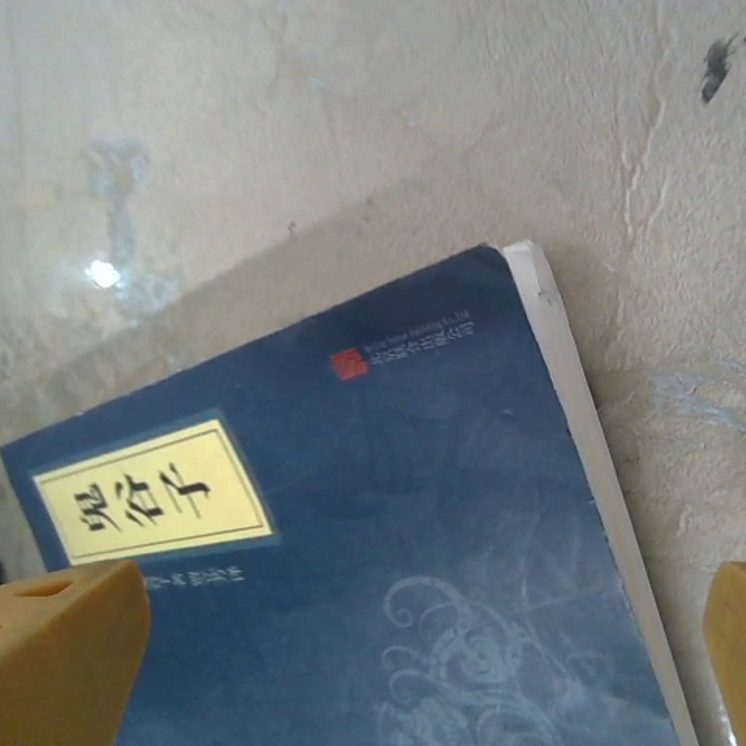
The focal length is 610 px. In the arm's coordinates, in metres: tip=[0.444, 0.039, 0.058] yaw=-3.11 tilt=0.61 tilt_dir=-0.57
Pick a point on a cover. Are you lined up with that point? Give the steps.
Cover: pixel (393, 575)
Going straight down, the gripper lands at: (492, 550)
Gap right in the picture ~ -0.022 m
Gap up in the picture ~ -0.009 m
Picture right, in the arm's axes = (cos(yaw), sin(yaw)) = (cos(-3.11), sin(-3.11)) = (-1.000, -0.032)
Picture up, in the arm's axes = (-sin(yaw), cos(yaw)) = (0.032, -1.000)
Move = gap right * picture right + gap up * picture up = -0.022 * (-1.000, -0.032) + (-0.009) * (0.032, -1.000) = (0.022, 0.010) m
Target = tip + move = (0.444, 0.039) + (0.022, 0.010) = (0.466, 0.049) m
Distance to move = sqrt(0.022**2 + 0.010**2) = 0.024 m
Lined up (within 0.02 m)? 0.024 >= 0.02, so no
